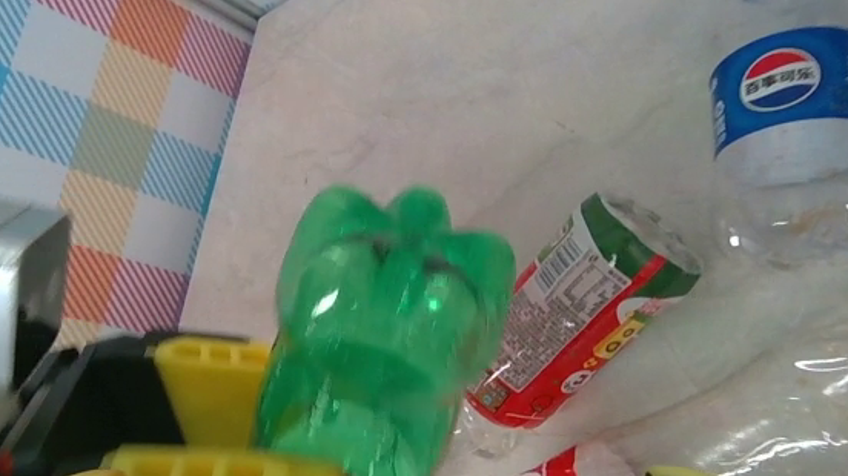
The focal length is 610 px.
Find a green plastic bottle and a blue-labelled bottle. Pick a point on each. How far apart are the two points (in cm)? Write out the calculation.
Green plastic bottle: pixel (392, 300), depth ~ 14.1 cm
Blue-labelled bottle: pixel (791, 100), depth ~ 23.0 cm
Offset across the image ~ 17.3 cm
Depth offset = 23.0 - 14.1 = 8.9 cm
Straight-line distance = sqrt(offset across the image**2 + depth offset**2) = sqrt(17.3**2 + 8.9**2) = 19.5 cm
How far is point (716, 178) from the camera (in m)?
0.261
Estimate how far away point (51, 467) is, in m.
0.167
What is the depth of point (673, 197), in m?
0.317
